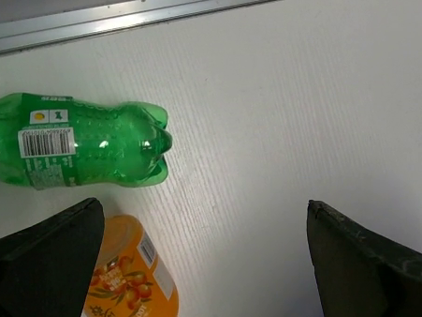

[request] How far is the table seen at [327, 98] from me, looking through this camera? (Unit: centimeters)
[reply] 35.8 centimetres
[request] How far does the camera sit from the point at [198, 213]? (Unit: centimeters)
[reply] 31.9 centimetres
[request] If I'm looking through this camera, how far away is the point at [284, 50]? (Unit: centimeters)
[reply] 34.2 centimetres
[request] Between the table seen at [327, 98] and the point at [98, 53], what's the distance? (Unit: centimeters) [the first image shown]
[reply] 21.4 centimetres
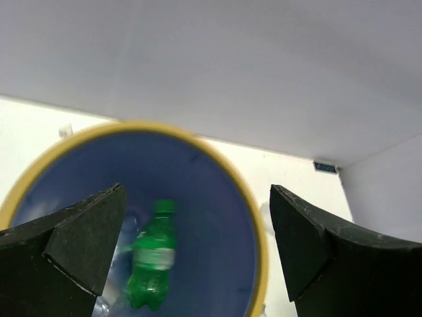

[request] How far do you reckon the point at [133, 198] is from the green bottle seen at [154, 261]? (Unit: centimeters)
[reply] 10.7 centimetres
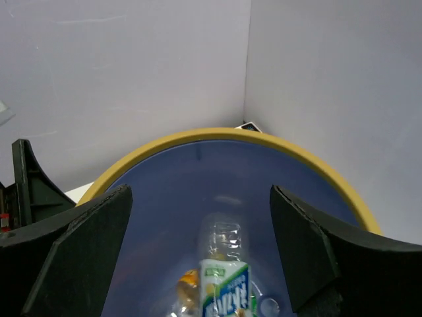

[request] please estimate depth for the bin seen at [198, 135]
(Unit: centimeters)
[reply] 27.3 centimetres
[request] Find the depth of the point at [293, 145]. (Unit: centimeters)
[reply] 25.6 centimetres
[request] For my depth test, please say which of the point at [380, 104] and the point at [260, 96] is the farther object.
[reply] the point at [260, 96]
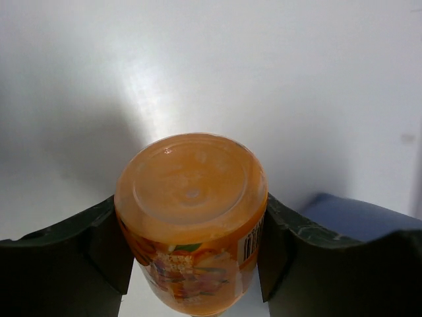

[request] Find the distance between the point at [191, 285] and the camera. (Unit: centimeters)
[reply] 10.0 centimetres
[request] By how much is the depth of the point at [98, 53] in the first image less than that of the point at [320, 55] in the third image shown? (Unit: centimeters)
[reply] 14.3 centimetres
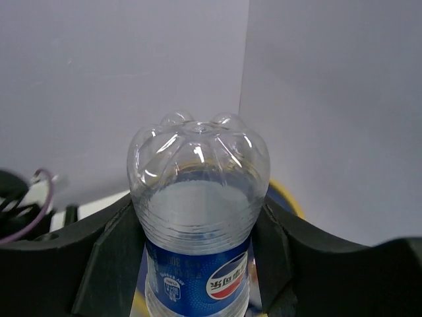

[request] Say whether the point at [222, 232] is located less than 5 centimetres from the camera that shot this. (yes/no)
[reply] no
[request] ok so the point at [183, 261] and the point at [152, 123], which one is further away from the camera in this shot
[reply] the point at [152, 123]
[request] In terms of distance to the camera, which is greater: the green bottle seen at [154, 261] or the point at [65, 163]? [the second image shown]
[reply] the green bottle seen at [154, 261]
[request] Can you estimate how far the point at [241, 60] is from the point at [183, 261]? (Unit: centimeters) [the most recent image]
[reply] 68.1 centimetres
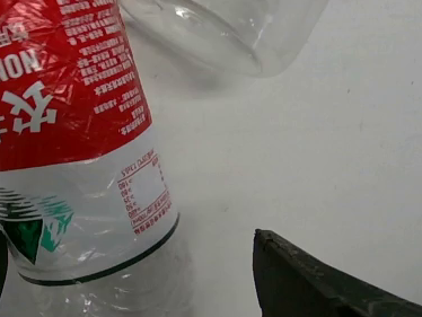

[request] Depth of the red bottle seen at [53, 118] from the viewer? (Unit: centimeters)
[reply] 11.6 centimetres
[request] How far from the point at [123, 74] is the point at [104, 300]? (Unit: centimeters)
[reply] 7.4 centimetres
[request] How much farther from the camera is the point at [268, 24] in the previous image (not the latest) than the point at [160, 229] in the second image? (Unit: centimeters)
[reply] 23.4 centimetres
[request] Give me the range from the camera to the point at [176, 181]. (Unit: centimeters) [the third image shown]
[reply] 30.1 centimetres
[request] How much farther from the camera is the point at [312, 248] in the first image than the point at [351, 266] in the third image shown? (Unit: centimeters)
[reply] 7.7 centimetres
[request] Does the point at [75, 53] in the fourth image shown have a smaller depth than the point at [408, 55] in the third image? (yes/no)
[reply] yes
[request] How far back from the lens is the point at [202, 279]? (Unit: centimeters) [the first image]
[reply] 32.1 centimetres
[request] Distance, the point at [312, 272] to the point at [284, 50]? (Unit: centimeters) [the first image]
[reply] 21.6 centimetres
